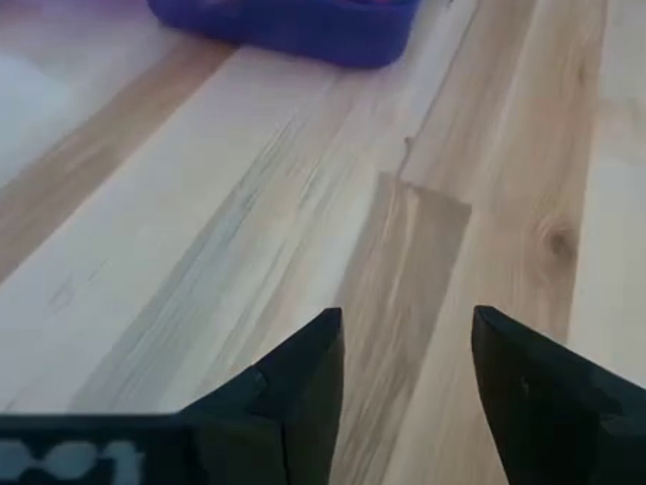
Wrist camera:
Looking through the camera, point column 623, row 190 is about 0.192m away.
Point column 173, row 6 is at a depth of 0.228m.
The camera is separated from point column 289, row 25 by 0.212m.
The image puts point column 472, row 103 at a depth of 0.221m.
